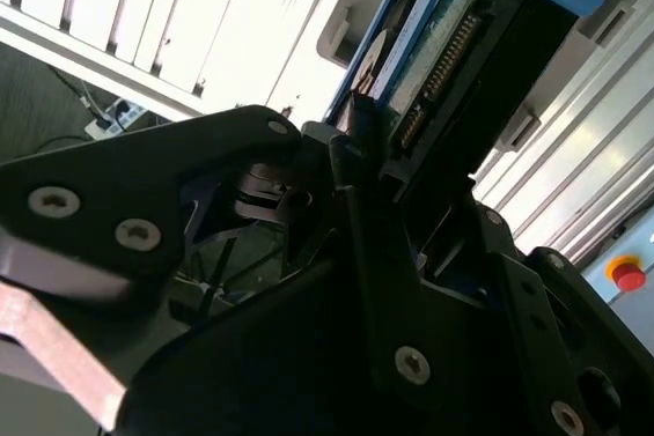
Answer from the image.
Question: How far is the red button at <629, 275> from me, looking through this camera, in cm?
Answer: 45.6

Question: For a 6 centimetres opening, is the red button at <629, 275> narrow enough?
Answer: Yes

